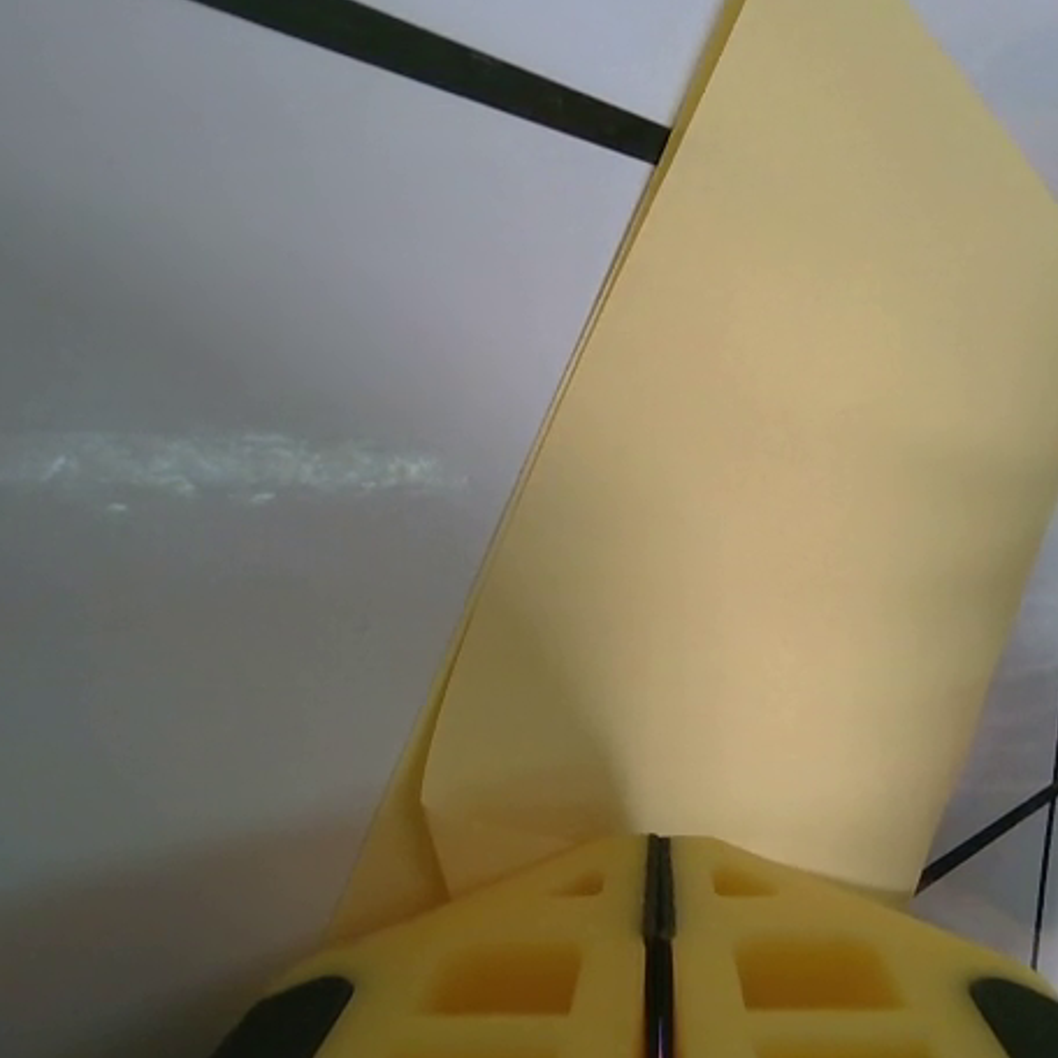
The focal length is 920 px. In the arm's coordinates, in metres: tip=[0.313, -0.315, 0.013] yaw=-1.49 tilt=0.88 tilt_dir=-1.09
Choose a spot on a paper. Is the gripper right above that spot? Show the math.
Paper: at (834, 446)
Where the gripper would land: (620, 859)
Gap right in the image ≈ 0.037 m
Gap up in the image ≈ 0.042 m
Image right, in the arm's axes = (cos(yaw), sin(yaw)) = (cos(-1.49), sin(-1.49)) = (0.081, -0.997)
Image up, in the arm's axes = (-sin(yaw), cos(yaw)) = (0.997, 0.081)
Move = gap right · image right + gap up · image up = 0.037 · (0.081, -0.997) + 0.042 · (0.997, 0.081) = (0.045, -0.033) m
New position = tip + move = (0.313, -0.315) + (0.045, -0.033) = (0.358, -0.348) m
Distance to move = √(0.045² + (-0.033)²) = 0.056 m
Lined up (within 0.02 m)? 0.056 ≥ 0.02, so no
